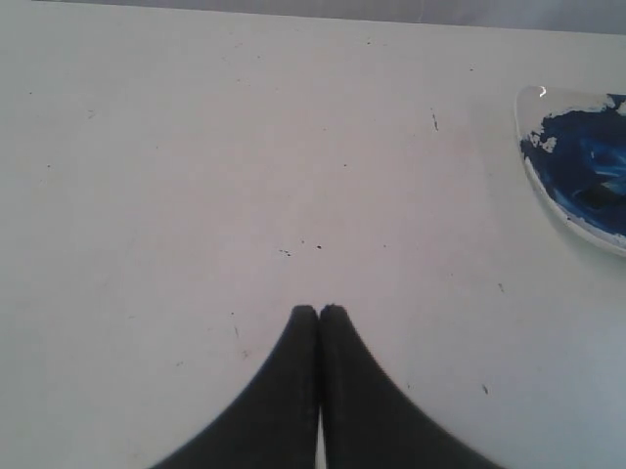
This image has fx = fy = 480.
Guess how far point (x=477, y=22) is from the lens.
The camera is 70.2 centimeters from point (x=477, y=22).
Distance of point (x=338, y=374) from the lens?
8.4 centimeters from the camera.
Is point (x=239, y=245) in excess of 60 centimeters from the lens? Write 1 for yes and 0 for no.
0
How much distance separates the camera from point (x=78, y=312)?
Close to 27.4 centimeters.
What's the as-the-crow-flies distance from point (x=239, y=245) to point (x=78, y=312)?
~10.1 centimeters
How far apart, point to point, are point (x=234, y=32) and point (x=338, y=374)?
The distance is about 55.5 centimeters.
Determine the distance from point (x=477, y=22) to point (x=225, y=265).
Just about 58.2 centimeters.
How much extra depth does point (x=225, y=265) have over point (x=139, y=336)?
Looks like 4.2 centimeters.
